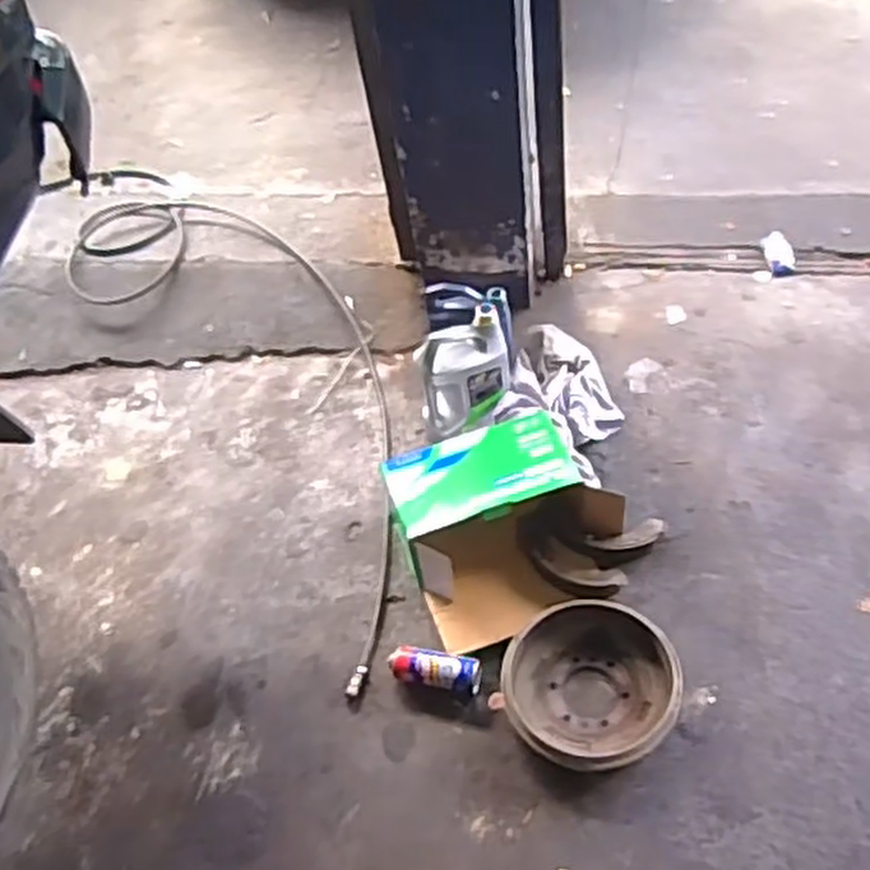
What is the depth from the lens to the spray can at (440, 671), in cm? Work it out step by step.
Edges: (387, 662), (481, 679)
True size across the line of sight ≈ 18.5 cm
Size in the image = √((481 - 387)² + (679 - 662)²) = 96 px
Focal length ≈ 890 px
Depth = focal length · true size / size in the image = 890 · 18.5 / 96 = 171.5 cm
